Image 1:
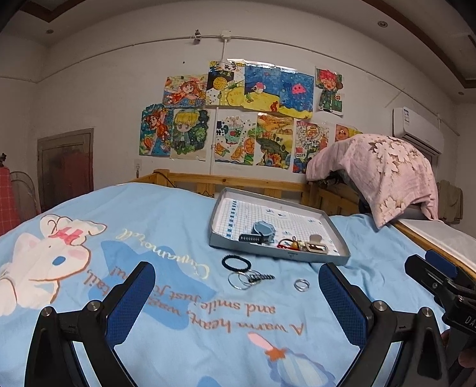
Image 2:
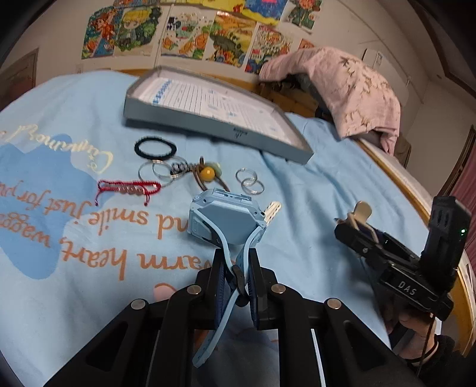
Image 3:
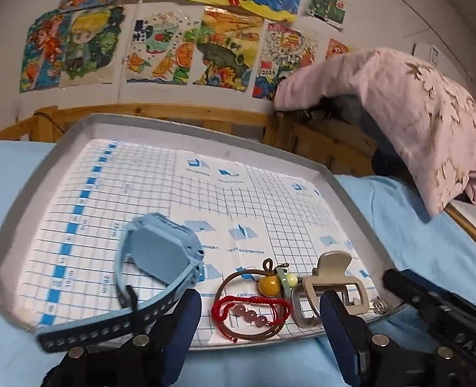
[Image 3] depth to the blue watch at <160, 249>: 13.4 centimetres
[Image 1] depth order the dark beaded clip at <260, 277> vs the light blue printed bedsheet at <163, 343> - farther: the dark beaded clip
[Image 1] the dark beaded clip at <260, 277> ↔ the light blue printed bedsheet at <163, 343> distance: 22.6 centimetres
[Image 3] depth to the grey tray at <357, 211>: 28.0 centimetres
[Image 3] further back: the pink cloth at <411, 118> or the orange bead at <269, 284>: the pink cloth
